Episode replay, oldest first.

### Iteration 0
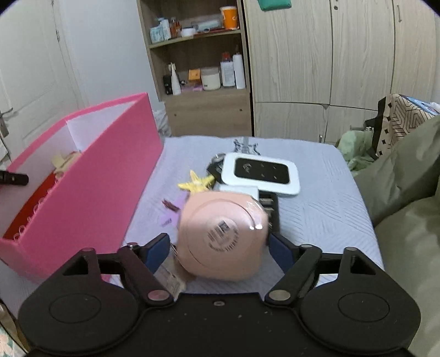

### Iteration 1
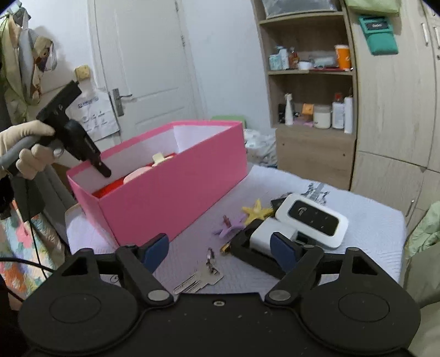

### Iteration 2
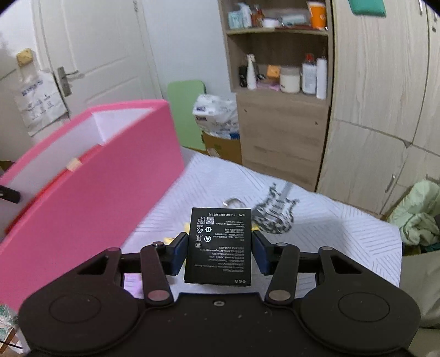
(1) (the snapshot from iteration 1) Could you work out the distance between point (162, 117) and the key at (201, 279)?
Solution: approx 1.505 meters
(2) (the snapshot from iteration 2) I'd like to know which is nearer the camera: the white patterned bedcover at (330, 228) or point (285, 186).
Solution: Pretty sure it's the white patterned bedcover at (330, 228).
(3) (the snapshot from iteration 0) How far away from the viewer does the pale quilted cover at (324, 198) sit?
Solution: 0.228 meters, roughly.
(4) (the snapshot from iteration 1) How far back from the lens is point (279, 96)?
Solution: It's about 1.080 meters away.
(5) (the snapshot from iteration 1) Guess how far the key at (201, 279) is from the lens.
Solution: That's 0.218 meters.
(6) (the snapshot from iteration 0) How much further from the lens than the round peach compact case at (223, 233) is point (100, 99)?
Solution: Around 1.180 meters, I think.
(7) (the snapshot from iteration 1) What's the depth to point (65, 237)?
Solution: 0.836 meters.
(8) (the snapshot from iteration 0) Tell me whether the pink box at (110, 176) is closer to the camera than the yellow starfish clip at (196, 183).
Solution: Yes
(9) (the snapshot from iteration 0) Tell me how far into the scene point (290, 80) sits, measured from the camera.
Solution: The camera is 0.798 meters from point (290, 80).
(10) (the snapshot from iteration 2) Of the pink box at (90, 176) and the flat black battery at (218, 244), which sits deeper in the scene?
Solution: I'd go with the pink box.
